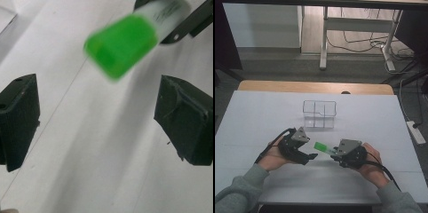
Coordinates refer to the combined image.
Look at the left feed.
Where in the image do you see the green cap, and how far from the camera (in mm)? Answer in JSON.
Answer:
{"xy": [121, 46], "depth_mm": 99}

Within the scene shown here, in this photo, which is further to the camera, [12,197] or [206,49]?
[206,49]

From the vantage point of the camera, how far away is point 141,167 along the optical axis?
0.158 meters

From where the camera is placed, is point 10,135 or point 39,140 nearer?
point 10,135

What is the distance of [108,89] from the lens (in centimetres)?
18.4

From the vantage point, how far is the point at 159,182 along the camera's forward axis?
0.155m

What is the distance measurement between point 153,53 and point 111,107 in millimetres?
77

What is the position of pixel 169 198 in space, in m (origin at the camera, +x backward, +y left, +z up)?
(-0.152, -0.047, -0.070)

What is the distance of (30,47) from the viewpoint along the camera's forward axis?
0.195 m

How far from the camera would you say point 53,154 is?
15.5 cm

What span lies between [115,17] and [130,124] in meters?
0.129

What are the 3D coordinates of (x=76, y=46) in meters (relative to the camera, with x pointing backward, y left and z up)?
(-0.201, 0.032, 0.063)

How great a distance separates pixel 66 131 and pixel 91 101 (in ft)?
0.120

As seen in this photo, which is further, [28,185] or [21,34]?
[21,34]

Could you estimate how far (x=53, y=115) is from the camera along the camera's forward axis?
169mm

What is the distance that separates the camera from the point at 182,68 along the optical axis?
0.202m

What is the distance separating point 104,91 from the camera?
18.3 centimetres

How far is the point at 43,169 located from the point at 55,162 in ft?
0.035
